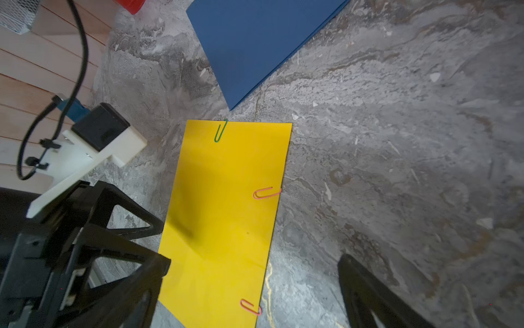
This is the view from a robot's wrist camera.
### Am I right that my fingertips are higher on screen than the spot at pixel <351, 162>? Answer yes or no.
no

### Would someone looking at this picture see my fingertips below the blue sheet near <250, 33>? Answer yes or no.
yes

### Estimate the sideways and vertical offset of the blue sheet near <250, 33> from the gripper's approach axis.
left by 0.2 in, then up by 4.7 in

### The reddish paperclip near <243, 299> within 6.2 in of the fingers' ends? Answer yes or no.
yes

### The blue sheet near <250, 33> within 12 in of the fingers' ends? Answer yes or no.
yes

